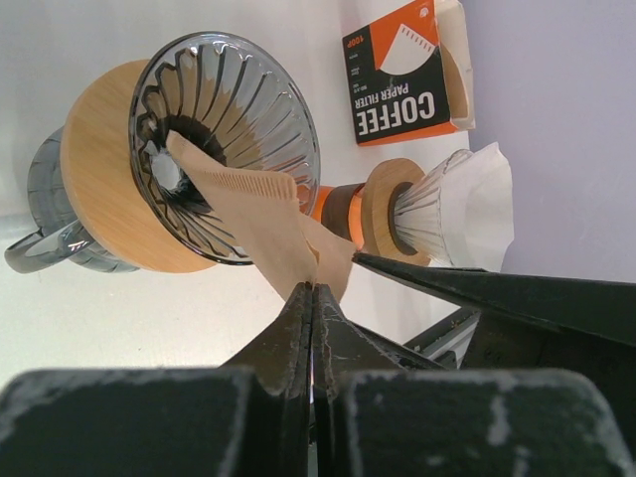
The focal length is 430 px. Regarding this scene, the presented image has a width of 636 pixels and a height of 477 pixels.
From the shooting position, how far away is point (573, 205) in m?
0.74

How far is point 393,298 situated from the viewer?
1.927 ft

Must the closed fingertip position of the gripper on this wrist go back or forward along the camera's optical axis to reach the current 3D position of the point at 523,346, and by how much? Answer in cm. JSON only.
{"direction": "forward", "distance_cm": 3.6}

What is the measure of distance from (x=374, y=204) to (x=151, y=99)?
7.25 inches

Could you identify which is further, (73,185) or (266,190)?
(73,185)

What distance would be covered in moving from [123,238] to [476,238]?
211mm

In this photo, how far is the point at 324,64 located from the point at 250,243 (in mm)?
395

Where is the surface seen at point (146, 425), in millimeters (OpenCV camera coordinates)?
(-13, 14, 31)

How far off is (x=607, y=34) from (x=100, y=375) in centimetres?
85.7

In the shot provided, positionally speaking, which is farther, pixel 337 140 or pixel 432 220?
pixel 337 140

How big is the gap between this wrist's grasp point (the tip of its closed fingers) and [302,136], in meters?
0.12

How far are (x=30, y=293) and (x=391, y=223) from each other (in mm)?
256

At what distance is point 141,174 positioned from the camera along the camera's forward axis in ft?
0.56

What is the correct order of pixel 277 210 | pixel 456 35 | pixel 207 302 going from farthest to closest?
pixel 456 35 > pixel 207 302 > pixel 277 210

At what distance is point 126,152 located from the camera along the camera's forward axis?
0.722 feet

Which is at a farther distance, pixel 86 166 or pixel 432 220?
pixel 432 220

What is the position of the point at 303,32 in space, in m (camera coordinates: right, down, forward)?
(-0.016, -0.230, 0.474)

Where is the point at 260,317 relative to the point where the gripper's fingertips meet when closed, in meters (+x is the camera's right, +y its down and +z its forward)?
(-0.054, 0.059, 0.268)

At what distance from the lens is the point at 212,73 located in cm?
21.1

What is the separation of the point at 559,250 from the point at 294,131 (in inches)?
27.14

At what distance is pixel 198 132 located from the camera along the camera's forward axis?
24.6cm

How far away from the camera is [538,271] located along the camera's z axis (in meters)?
0.79

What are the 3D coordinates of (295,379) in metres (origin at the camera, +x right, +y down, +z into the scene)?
(-0.004, 0.023, 0.069)

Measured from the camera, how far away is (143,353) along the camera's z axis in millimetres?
330

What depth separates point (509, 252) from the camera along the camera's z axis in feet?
2.70

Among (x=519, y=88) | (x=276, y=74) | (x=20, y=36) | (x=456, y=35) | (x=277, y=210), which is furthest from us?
(x=519, y=88)

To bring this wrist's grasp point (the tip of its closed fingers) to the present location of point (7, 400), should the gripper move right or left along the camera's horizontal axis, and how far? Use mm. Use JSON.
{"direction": "left", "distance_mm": 22}
